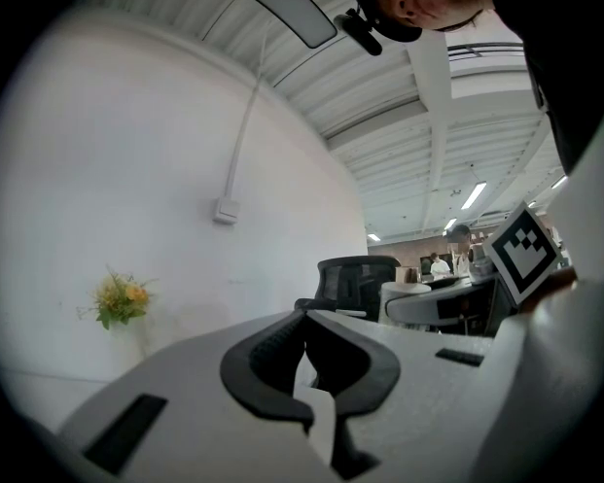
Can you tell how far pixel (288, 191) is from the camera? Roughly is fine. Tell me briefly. 89 centimeters.
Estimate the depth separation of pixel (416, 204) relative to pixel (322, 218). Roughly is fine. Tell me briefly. By about 179 centimeters.
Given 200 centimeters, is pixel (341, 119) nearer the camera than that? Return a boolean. True
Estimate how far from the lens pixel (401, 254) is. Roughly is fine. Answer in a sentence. Its depth is about 457 centimeters.
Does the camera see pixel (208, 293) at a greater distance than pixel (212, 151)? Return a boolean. False
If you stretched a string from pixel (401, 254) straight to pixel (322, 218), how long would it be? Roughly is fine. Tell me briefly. Looks like 479 centimeters.
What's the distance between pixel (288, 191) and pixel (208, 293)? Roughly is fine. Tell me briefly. Somewhere around 70 centimeters.
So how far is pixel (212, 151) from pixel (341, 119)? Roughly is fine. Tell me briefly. Just about 151 centimeters.
